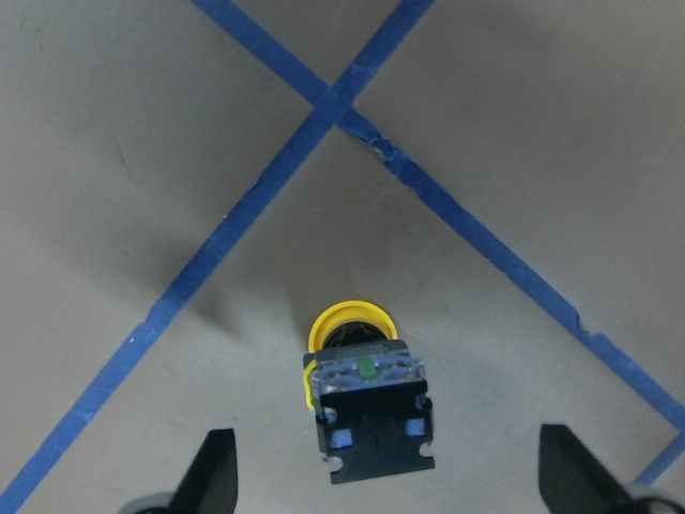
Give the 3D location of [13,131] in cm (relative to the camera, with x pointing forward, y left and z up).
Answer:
(19.0, 12.7, 4.9)

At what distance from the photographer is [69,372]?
21.0 centimetres

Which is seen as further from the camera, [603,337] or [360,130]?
[603,337]

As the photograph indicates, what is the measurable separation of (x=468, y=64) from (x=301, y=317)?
0.126 m

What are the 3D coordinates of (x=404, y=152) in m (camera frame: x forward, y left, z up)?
(0.207, -0.024, 0.044)

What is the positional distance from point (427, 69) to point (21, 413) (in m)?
0.224

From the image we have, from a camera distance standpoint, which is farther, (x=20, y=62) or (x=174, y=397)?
(x=174, y=397)

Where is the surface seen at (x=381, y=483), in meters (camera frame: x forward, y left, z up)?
(0.237, -0.017, -0.107)

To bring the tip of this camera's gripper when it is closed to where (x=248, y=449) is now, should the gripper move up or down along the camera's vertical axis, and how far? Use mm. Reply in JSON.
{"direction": "down", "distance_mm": 29}

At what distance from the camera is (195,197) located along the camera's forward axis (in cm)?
20.2

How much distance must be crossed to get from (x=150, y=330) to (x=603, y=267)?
7.97 inches

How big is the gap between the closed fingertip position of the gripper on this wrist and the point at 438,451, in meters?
0.089

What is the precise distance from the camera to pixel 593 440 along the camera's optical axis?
0.244 m

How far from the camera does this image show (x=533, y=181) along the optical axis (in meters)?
0.215

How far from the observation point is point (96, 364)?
0.211 meters

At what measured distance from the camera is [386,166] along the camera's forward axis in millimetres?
207

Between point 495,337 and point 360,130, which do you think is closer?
point 360,130

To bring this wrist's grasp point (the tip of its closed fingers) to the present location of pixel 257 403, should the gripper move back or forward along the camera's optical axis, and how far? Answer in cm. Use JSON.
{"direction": "forward", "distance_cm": 6.2}

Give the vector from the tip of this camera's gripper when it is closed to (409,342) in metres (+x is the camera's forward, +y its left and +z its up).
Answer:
(0.063, -0.016, 0.020)

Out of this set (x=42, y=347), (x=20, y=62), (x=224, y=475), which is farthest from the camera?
(x=42, y=347)

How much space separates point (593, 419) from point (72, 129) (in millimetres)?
265

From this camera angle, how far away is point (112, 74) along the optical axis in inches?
7.46

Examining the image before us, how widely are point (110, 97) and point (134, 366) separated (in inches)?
4.35

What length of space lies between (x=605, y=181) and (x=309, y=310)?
14.1 cm

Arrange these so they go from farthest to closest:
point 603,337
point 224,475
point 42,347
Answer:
point 603,337
point 42,347
point 224,475

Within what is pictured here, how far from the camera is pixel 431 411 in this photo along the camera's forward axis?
15.3cm

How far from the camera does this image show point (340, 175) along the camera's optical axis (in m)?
0.206
